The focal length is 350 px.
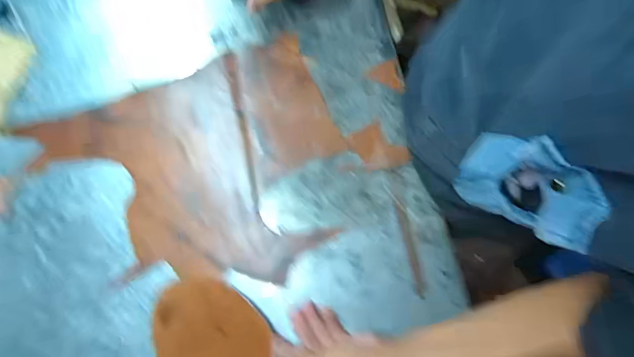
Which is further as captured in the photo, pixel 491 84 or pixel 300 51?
pixel 300 51

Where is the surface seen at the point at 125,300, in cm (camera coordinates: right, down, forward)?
(-24.8, 15.8, 45.5)

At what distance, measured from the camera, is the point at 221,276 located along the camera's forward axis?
0.45 metres

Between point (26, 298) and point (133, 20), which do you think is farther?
point (133, 20)

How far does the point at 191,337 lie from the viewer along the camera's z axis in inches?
17.08

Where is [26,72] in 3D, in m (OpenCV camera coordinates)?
(-0.411, -0.151, 0.498)

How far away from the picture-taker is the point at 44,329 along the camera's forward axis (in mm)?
441

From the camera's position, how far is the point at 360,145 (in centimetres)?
48.9

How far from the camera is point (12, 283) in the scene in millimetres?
451

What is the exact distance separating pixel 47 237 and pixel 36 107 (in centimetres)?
18.3

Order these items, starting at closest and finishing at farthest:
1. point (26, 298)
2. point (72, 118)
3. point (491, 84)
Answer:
point (491, 84)
point (26, 298)
point (72, 118)

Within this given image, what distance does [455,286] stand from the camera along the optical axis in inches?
18.21

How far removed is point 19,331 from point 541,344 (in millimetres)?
588

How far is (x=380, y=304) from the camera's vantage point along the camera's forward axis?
0.44m

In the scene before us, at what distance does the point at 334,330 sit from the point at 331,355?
1.59 inches

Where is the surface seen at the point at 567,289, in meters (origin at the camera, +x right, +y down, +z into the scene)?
(0.246, 0.109, 0.345)

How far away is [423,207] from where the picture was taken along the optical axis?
1.567 feet

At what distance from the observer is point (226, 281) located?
44.7 cm

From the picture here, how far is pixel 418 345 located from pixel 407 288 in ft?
0.31

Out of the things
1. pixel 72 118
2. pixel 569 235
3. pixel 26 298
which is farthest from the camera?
pixel 72 118

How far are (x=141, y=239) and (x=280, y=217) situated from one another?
0.595ft

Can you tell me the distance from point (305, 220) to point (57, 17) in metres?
0.48
